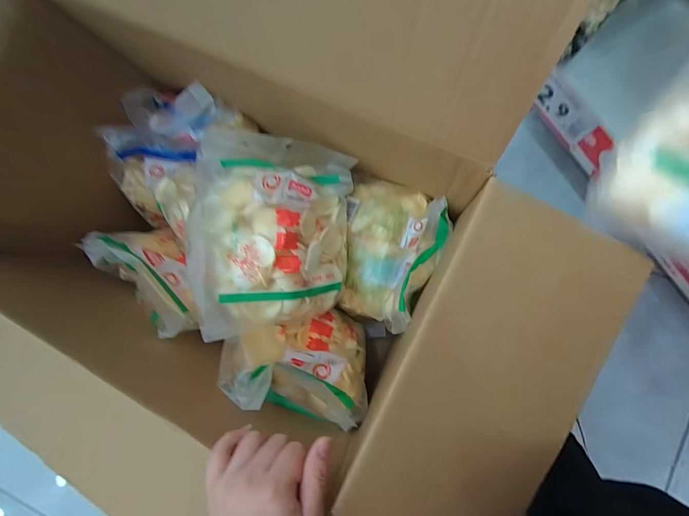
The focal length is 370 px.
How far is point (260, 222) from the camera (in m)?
0.407
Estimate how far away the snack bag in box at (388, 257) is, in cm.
47.7
